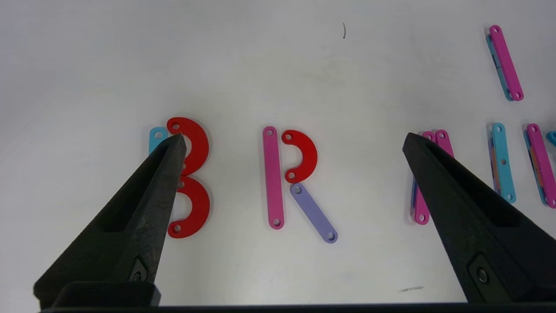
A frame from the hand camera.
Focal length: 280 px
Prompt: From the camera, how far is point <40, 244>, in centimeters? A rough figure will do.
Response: About 30 centimeters

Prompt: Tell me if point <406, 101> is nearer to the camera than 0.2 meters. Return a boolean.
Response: False

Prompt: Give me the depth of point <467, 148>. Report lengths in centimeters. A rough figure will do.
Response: About 41 centimeters

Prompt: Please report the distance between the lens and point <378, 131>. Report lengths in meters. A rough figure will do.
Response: About 0.39 meters

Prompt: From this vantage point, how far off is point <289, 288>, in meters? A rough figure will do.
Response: About 0.33 meters

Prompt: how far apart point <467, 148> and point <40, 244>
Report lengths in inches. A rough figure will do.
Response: About 22 inches

